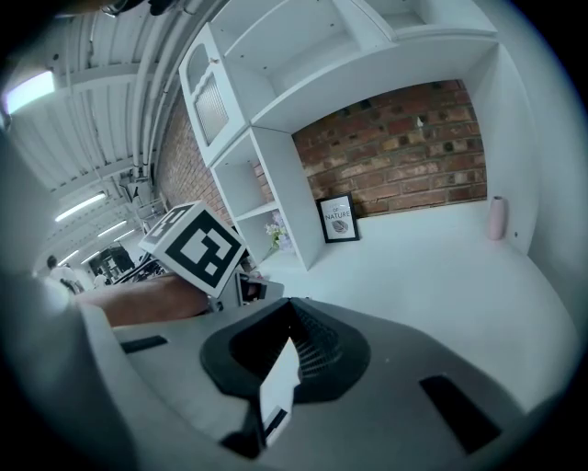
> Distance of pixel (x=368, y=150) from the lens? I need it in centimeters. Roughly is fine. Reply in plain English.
45 cm, roughly.
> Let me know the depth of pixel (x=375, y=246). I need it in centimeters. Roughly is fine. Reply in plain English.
The depth is 45 cm.
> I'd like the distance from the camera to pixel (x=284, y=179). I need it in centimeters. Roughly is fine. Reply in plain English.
43 cm, roughly.
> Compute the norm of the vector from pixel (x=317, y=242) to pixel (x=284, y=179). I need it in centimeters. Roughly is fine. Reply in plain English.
Around 28 cm.
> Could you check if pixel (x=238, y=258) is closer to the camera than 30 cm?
yes
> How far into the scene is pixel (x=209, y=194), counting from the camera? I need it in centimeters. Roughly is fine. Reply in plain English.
118 cm or so.
